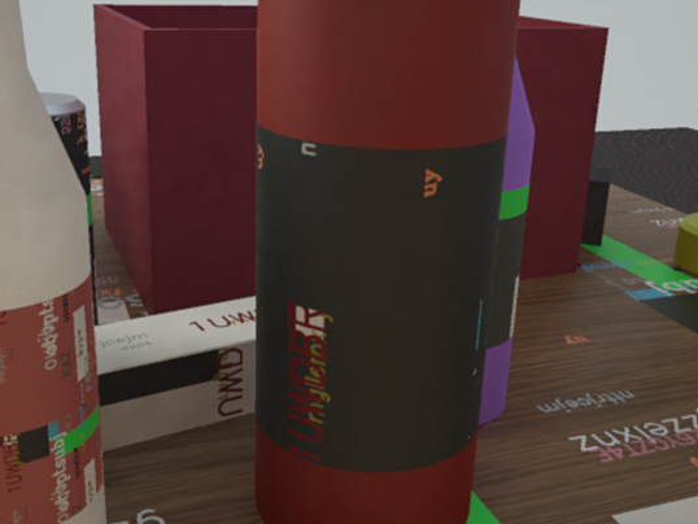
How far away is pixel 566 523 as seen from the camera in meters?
0.344

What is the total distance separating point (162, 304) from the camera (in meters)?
0.495

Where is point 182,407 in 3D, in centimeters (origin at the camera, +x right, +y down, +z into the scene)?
(-7.6, 6.6, 38.9)

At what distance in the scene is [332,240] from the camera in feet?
0.898

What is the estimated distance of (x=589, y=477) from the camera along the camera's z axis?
1.228 ft

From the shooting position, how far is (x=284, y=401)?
0.305 meters

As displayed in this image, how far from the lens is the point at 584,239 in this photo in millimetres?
673

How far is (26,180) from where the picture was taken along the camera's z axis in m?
0.232

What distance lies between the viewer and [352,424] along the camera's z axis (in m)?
0.294

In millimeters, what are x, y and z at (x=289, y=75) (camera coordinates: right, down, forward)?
(-18, -58, 265)

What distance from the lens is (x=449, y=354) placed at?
294mm

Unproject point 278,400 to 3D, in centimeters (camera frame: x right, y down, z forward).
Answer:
(-2.5, 5.0, 30.8)
